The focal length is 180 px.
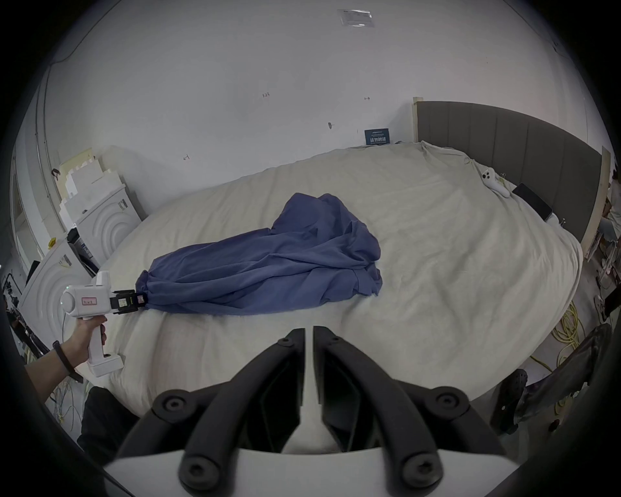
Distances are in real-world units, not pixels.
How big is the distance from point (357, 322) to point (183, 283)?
33.1 centimetres

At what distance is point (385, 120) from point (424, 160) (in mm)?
584

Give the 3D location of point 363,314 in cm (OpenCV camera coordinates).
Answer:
(7.3, 9.1, 23.8)

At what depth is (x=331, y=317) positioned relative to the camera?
24.6 centimetres

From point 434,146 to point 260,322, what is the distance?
1.060m

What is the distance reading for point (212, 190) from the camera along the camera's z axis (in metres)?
0.950

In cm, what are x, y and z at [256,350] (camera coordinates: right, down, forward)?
(-7.5, 14.1, 22.4)

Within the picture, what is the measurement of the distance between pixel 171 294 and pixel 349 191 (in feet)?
1.734

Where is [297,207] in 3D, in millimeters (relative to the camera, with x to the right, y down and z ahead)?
(-32, -98, 429)

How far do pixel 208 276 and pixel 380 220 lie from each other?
1.231 feet

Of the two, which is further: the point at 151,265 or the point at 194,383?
the point at 151,265

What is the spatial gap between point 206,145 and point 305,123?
65.5 cm

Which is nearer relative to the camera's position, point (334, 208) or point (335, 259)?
point (335, 259)

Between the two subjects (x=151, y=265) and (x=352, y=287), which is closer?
(x=352, y=287)

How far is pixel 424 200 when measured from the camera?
0.416 meters

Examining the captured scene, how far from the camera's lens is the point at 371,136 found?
3.405 feet

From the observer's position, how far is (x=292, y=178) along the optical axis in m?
0.728

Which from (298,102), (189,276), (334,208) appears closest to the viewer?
(189,276)

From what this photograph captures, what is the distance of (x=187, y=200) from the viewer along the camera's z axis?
94.9 cm

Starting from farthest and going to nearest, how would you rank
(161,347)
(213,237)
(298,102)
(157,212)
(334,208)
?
(157,212), (298,102), (213,237), (334,208), (161,347)

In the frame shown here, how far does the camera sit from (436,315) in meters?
0.206

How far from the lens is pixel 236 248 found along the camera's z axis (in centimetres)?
40.0

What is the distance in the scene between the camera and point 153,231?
26.92 inches
